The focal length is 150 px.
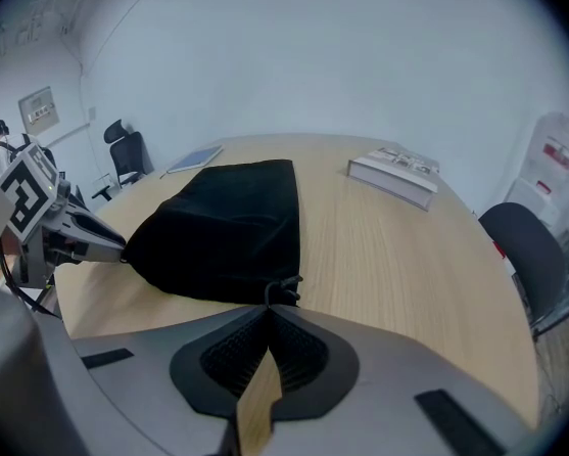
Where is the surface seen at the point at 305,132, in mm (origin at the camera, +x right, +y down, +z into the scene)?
(118, -497, 732)

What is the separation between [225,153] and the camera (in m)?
0.506

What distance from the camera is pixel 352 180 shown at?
30.5 cm

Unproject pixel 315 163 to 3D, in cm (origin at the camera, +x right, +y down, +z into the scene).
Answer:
(8.1, -16.7, 38.1)

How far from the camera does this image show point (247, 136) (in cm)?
74.8

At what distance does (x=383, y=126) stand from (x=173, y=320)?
963 mm

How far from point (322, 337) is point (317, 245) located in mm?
124

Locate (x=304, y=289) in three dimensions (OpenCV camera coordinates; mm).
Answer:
(20, 59, 141)

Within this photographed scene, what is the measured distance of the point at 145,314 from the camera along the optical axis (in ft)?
0.362

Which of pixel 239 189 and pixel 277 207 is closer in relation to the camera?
pixel 277 207

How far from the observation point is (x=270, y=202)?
9.37 inches

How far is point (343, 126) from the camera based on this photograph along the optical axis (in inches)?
26.27

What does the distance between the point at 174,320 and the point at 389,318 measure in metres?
0.199

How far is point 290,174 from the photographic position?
0.311 metres

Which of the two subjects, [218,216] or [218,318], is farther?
[218,216]

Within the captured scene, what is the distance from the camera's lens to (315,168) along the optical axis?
0.355 m

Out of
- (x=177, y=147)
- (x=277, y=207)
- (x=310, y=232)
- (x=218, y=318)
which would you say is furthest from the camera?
(x=177, y=147)

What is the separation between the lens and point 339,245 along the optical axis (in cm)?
18.1

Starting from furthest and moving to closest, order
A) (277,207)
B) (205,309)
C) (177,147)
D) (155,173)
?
(177,147)
(155,173)
(277,207)
(205,309)

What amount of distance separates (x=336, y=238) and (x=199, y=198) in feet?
0.808

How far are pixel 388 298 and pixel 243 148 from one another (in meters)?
0.603

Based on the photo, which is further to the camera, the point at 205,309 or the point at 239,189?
the point at 239,189

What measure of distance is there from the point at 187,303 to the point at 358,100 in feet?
2.992
